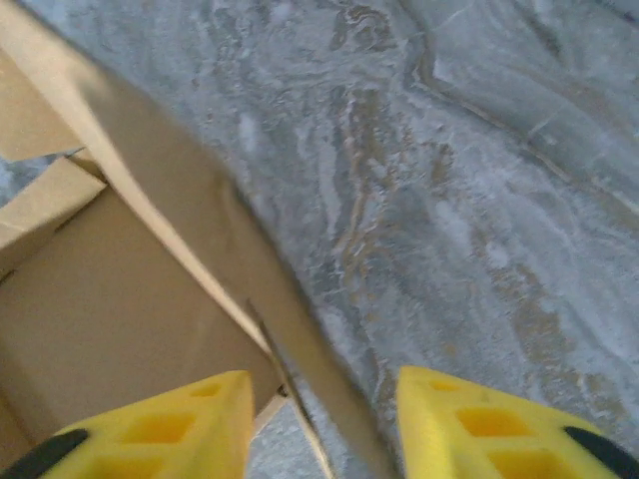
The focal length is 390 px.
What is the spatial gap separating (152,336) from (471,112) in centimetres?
26.0

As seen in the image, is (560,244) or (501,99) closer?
(560,244)

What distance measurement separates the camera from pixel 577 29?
0.904 feet

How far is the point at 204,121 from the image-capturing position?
0.29 meters

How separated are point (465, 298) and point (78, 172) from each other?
26.8 centimetres

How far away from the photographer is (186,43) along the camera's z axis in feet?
1.02

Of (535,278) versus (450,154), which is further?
(450,154)

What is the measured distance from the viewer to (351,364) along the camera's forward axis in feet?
0.75

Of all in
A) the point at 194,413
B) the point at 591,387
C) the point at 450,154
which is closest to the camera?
the point at 194,413

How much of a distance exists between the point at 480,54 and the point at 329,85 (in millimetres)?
111

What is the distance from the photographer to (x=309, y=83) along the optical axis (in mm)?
288

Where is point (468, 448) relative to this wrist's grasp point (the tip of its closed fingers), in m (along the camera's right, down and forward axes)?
(0.021, -0.004, -0.035)

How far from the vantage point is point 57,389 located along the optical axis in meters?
0.24

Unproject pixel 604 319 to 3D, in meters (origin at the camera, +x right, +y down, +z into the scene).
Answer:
(0.162, 0.046, 0.221)

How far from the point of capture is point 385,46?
29.0cm

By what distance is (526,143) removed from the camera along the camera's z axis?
25.6 cm

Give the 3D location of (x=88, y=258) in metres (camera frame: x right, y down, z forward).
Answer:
(-0.161, 0.013, 0.267)

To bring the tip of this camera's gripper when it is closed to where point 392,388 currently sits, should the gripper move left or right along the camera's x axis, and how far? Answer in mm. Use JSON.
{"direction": "right", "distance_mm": 40}

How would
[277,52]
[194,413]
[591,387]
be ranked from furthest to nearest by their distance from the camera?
[277,52] > [591,387] > [194,413]

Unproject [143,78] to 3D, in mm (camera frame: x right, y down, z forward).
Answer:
(-141, -129, 307)

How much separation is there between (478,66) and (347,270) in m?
0.17

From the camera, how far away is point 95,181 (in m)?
0.27

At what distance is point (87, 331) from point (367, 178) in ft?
0.69

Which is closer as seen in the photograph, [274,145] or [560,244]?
[560,244]

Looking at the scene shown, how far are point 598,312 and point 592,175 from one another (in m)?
0.09

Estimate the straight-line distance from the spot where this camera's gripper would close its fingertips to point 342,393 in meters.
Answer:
0.14

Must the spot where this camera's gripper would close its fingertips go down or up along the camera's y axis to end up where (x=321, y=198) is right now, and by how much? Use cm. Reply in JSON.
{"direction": "up", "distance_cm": 6.3}
